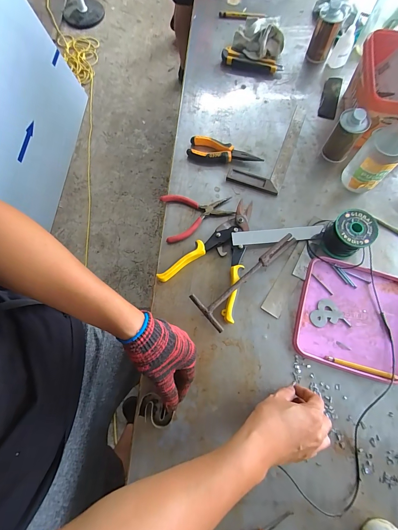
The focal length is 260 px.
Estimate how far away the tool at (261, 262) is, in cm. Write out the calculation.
Edges: (204, 316), (295, 239)
Physical size across the line of sight ≈ 21.4 cm
Size in pixels = √((295 − 204)² + (316 − 239)²) = 119 px
Distance = focal length × physical size ÷ size in pixels = 260 × 21.4 ÷ 119 = 46.8 cm
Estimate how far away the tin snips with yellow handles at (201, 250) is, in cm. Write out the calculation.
Edges: (227, 197), (227, 323)
Physical size across the line of sight ≈ 23.6 cm
Size in pixels = 323 − 197 = 126 px
Distance = focal length × physical size ÷ size in pixels = 260 × 23.6 ÷ 126 = 48.7 cm
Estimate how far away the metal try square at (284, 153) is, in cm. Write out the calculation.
Edges: (297, 104), (266, 193)
Physical size across the line of sight ≈ 20.8 cm
Size in pixels = √((297 − 266)² + (193 − 104)²) = 94 px
Distance = focal length × physical size ÷ size in pixels = 260 × 20.8 ÷ 94 = 57.5 cm
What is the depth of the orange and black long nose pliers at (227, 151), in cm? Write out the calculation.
Edges: (190, 144), (263, 161)
Physical size across the line of sight ≈ 16.0 cm
Size in pixels = √((263 − 190)² + (161 − 144)²) = 75 px
Distance = focal length × physical size ÷ size in pixels = 260 × 16.0 ÷ 75 = 55.5 cm
